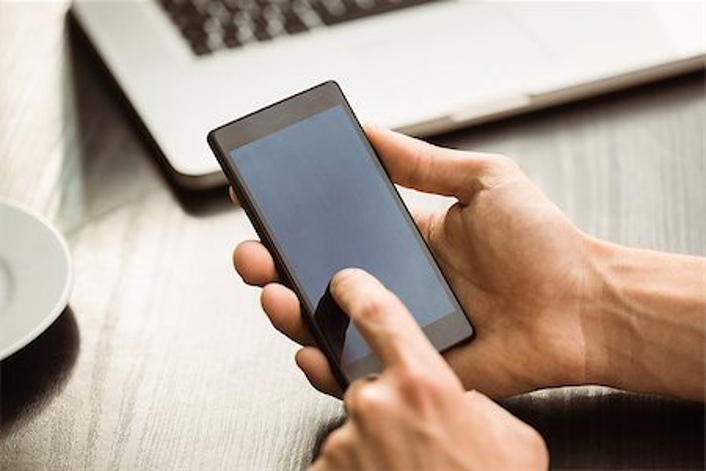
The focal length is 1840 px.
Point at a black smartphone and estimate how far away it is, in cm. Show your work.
Position in the image: (334, 220)
Edge pixels: (262, 110), (438, 349)
Apparent size = √((438 - 262)² + (349 - 110)²) = 297 px
Actual size ≈ 14.3 cm
Distance from the camera = focal length × actual size / apparent size = 1840 × 14.3 / 297 = 88.6 cm
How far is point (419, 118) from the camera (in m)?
1.029
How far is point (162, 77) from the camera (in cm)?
106.0
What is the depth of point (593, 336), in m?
0.895
